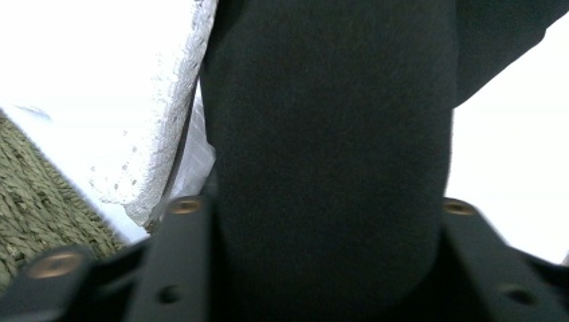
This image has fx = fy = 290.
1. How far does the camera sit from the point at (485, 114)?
Its depth is about 16.8 centimeters.
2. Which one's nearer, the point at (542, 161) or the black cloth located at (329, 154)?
Going with the black cloth located at (329, 154).
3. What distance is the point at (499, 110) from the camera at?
Its depth is about 16.9 centimeters.
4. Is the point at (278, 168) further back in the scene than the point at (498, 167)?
No
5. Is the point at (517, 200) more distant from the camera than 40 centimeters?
No
